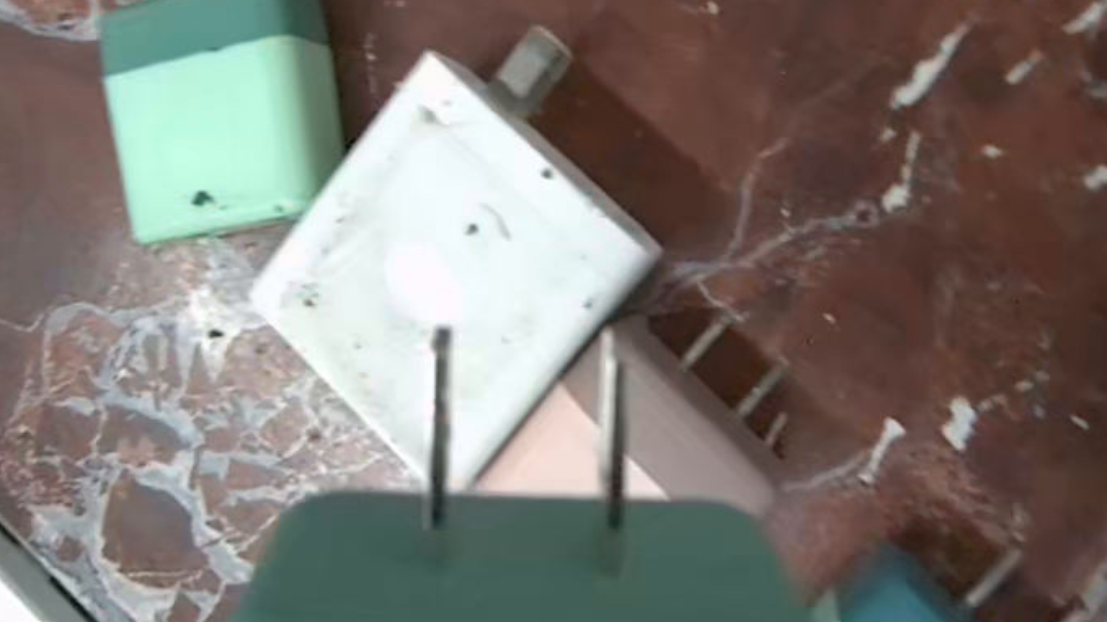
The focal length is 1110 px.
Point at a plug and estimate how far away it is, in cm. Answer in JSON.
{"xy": [219, 64], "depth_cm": 21.3}
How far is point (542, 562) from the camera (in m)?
0.08
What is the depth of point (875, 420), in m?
0.21
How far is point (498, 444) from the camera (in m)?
0.20
